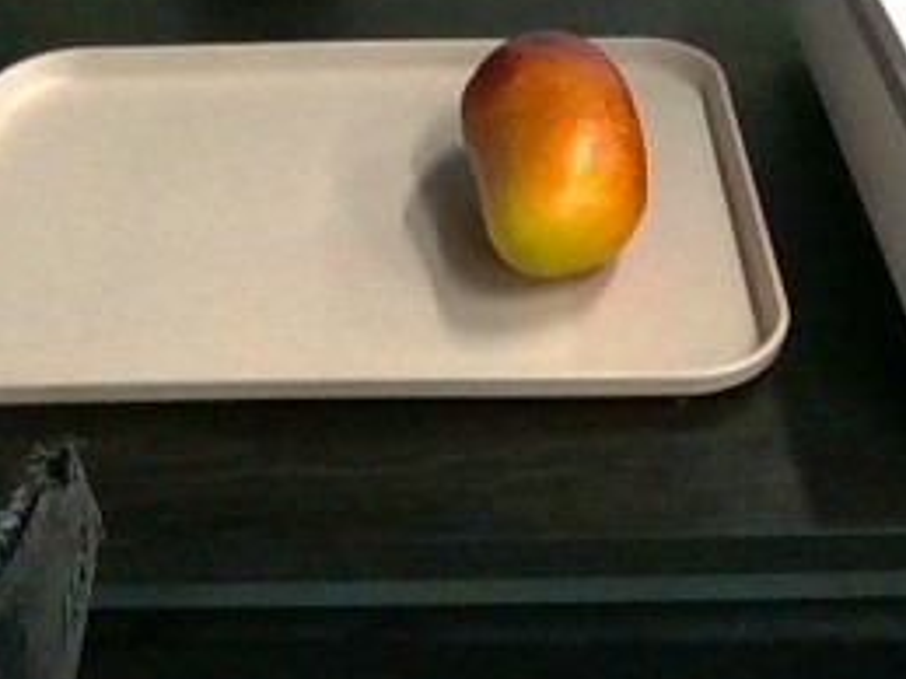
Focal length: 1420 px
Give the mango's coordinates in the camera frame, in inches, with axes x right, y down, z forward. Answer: (0.3, 0.1, 17.7)
